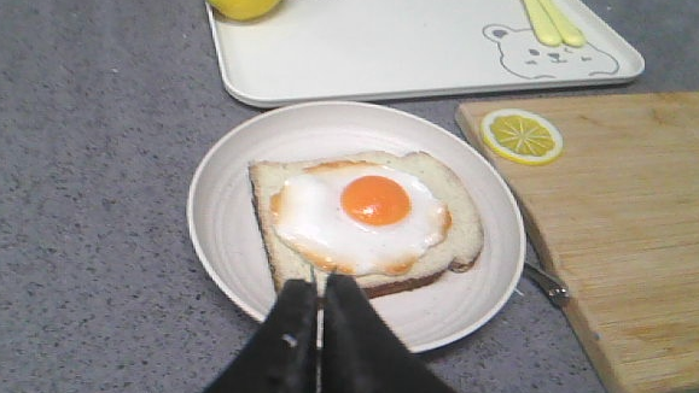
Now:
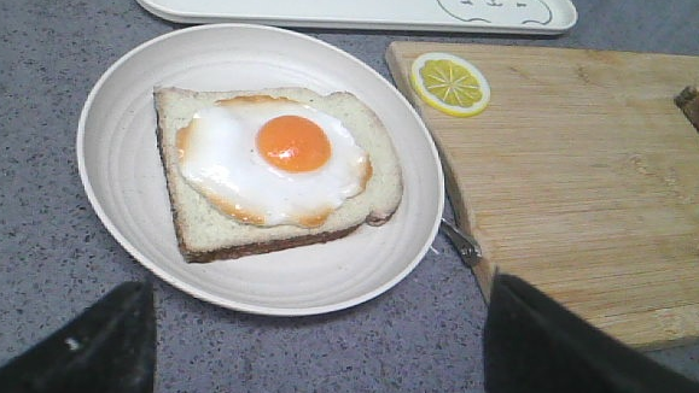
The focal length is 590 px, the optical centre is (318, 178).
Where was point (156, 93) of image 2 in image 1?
[250, 167]
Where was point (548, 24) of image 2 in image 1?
[616, 74]
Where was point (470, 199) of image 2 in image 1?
[552, 241]
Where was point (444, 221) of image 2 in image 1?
[528, 263]
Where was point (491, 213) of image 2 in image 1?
[576, 254]
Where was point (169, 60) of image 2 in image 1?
[259, 139]
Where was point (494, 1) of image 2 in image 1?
[558, 59]
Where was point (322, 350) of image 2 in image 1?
hidden
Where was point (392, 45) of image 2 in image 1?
[461, 107]
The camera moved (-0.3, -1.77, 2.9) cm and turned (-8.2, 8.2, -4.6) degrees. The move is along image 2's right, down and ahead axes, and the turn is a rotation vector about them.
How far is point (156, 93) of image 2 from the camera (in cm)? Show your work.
In image 1: (250, 167)
Lens distortion: small
Corrected for the turn = (250, 167) rotated by (8.2, -8.2, 4.6) degrees = (165, 71)
Disparity in y = 71 - 93 = -22 px
Pixels from centre = 71 - 178 = -107 px
Depth = (focal length · move down - pixels from centre · move ahead) / disparity = (590 · (-1.77) - (-107) · 2.9) / (-22) = (-1044.3 - (-310.3)) / (-22) = -734 / (-22) = 33.4 cm
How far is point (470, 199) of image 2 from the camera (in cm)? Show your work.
In image 1: (552, 241)
Lens distortion: small
Corrected for the turn = (552, 241) rotated by (8.2, -8.2, 4.6) degrees = (456, 170)
Disparity in y = 170 - 199 = -29 px
Pixels from centre = 170 - 178 = -8 px
Depth = (focal length · move down - pixels from centre · move ahead) / disparity = (590 · (-1.77) - (-8) · 2.9) / (-29) = (-1044.3 - (-23.2)) / (-29) = -1021.1 / (-29) = 35.2 cm
